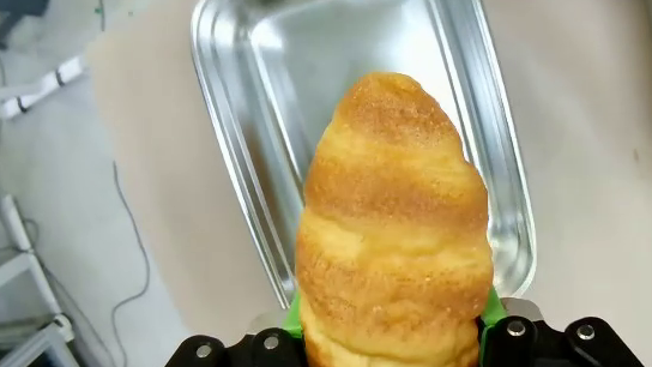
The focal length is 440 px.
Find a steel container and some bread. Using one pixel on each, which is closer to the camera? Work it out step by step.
Steel container: pixel (338, 48), depth ~ 22.9 cm
Bread: pixel (393, 240), depth ~ 9.8 cm
Depths: 9.8 < 22.9
Answer: bread
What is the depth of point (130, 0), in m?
1.11
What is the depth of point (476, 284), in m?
0.10
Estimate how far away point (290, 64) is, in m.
0.23
